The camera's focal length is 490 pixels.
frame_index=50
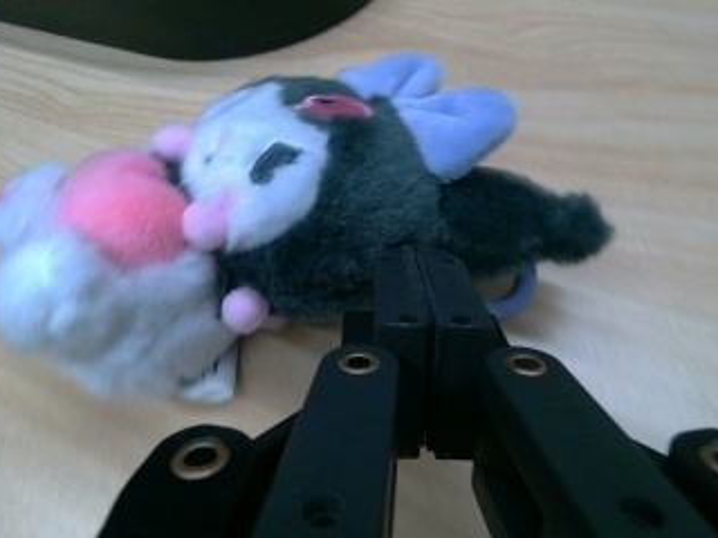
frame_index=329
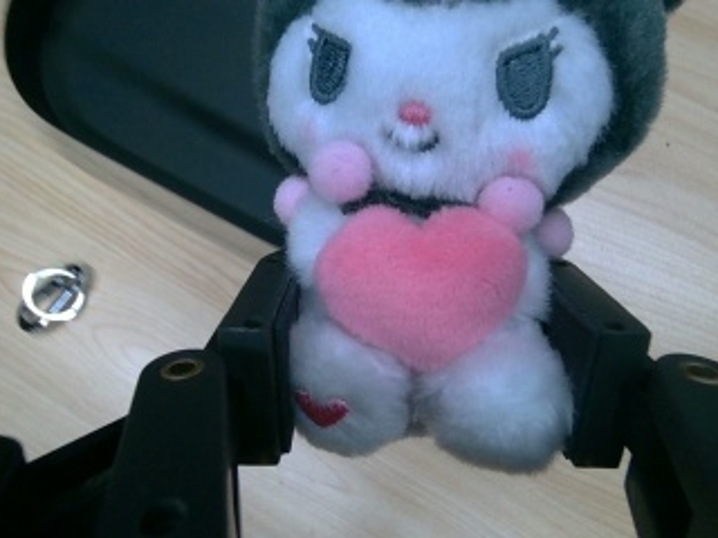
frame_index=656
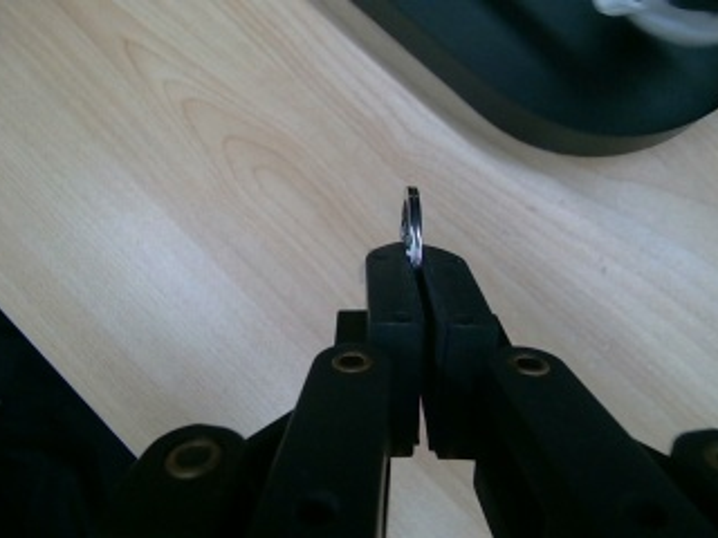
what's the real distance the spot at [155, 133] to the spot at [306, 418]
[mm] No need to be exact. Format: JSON {"result_mm": 224}
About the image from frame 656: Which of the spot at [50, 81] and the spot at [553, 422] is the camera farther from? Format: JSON {"result": "spot at [50, 81]"}
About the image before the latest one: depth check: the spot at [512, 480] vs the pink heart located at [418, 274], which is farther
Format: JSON {"result": "spot at [512, 480]"}
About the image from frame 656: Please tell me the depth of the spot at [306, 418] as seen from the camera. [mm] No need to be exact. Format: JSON {"result_mm": 61}
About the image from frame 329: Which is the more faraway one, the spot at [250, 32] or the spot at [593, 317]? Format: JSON {"result": "spot at [250, 32]"}
